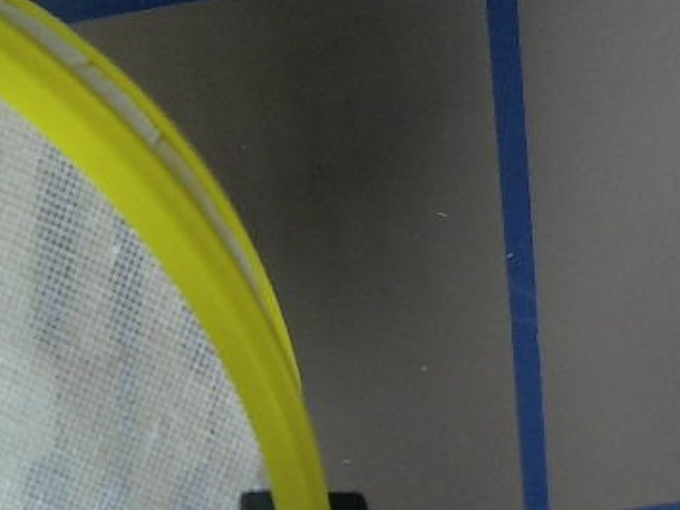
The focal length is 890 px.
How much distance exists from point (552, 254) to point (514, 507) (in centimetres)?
11.1

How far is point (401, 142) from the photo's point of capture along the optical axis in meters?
0.310

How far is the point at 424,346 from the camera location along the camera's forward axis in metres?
0.342

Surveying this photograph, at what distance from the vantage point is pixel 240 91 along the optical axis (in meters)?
0.296

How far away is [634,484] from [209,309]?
0.303 m

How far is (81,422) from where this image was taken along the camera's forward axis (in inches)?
6.42

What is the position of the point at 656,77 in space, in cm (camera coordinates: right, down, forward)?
(10.6, -6.0, 31.0)

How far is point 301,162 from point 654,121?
4.80 inches

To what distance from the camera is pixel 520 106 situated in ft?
1.014

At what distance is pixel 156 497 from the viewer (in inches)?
6.52

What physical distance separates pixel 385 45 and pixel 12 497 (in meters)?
0.191

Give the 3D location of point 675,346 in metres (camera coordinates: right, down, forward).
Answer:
(0.126, 0.034, 0.352)

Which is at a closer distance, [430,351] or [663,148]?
[663,148]

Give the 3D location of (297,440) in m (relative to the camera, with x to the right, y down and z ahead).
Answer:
(-0.006, 0.026, 0.125)

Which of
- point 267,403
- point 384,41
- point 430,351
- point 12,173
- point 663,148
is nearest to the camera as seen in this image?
point 267,403

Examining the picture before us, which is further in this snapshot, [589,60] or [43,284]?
[589,60]

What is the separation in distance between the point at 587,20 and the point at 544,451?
0.553ft

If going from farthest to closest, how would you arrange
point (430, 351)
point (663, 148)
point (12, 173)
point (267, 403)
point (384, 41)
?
point (430, 351) → point (663, 148) → point (384, 41) → point (12, 173) → point (267, 403)

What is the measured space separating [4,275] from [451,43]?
18.8 centimetres

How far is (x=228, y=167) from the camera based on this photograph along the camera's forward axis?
1.005 feet

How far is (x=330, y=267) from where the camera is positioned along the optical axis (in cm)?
32.5

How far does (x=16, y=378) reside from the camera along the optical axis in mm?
161

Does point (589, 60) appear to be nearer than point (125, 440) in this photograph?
No
